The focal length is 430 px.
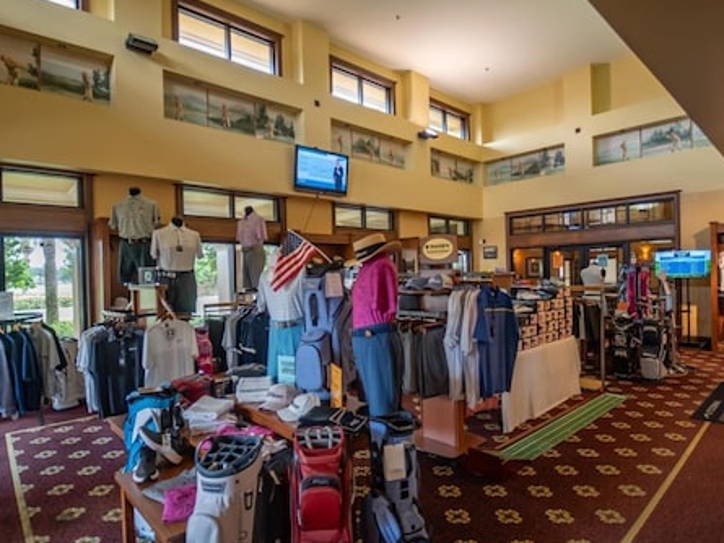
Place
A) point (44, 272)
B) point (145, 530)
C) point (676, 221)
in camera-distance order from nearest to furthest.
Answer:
1. point (145, 530)
2. point (44, 272)
3. point (676, 221)

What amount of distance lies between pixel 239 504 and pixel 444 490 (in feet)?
6.35

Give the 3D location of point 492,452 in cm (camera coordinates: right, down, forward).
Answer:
(109, 152, 360)

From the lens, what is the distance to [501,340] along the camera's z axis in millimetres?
3729

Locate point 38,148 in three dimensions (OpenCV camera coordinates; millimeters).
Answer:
(-3758, -1423, 5092)

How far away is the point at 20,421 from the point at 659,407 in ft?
23.1

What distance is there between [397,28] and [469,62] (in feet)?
7.04

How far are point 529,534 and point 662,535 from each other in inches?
29.3

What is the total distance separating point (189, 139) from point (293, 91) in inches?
85.0

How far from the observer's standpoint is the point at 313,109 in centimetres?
782

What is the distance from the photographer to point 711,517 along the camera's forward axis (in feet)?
8.45

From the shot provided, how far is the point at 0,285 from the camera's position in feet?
17.2

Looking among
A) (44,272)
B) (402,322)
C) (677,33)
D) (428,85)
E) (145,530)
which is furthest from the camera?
(428,85)

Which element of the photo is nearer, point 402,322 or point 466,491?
point 466,491

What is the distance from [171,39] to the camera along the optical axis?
20.7 feet

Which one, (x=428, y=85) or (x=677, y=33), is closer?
(x=677, y=33)

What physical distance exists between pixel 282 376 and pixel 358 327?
2.01ft

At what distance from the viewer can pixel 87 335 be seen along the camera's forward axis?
4221 millimetres

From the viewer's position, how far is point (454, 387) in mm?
3550

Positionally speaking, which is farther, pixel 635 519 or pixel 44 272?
pixel 44 272

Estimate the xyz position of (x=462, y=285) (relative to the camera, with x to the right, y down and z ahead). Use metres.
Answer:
(0.89, 0.12, 3.79)

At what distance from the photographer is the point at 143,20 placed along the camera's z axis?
5.97 metres

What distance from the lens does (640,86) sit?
9.22 m
